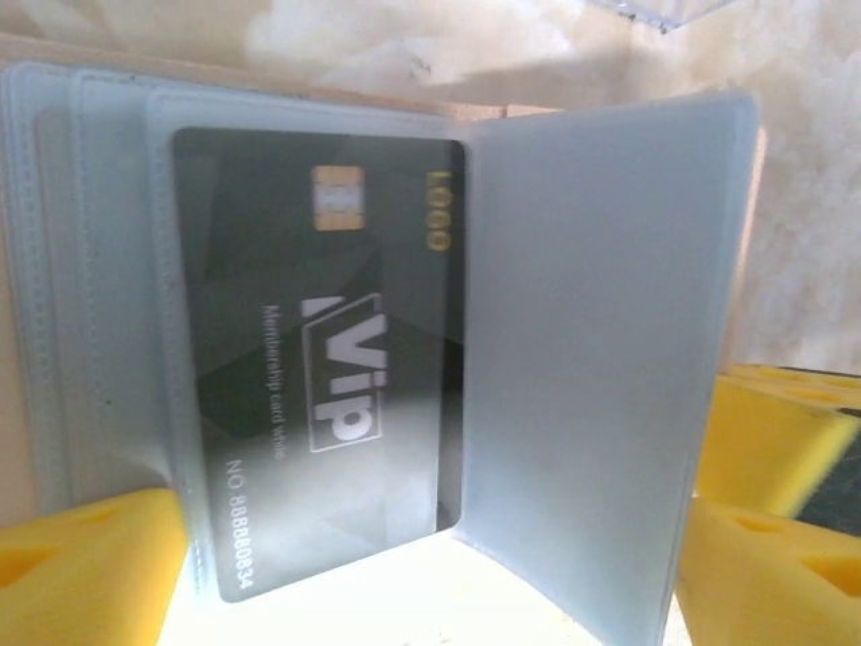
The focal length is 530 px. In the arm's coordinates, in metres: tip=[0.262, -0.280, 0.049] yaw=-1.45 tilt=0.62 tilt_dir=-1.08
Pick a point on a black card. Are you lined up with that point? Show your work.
Black card: pixel (323, 390)
Where the gripper would land, going straight down: (364, 465)
Gap right in the picture ≈ -0.009 m
Gap up in the picture ≈ 0.018 m
Picture right, in the arm's axes = (cos(yaw), sin(yaw)) = (cos(-1.45), sin(-1.45)) = (0.121, -0.993)
Picture up, in the arm's axes = (-sin(yaw), cos(yaw)) = (0.993, 0.121)
Move = gap right * picture right + gap up * picture up = -0.009 * (0.121, -0.993) + 0.018 * (0.993, 0.121) = (0.017, 0.011) m
Target = tip + move = (0.262, -0.280) + (0.017, 0.011) = (0.279, -0.269) m
Distance to move = sqrt(0.017^2 + 0.011^2) = 0.02025 m
Lined up (within 0.02 m)? 0.02025 >= 0.02, so no
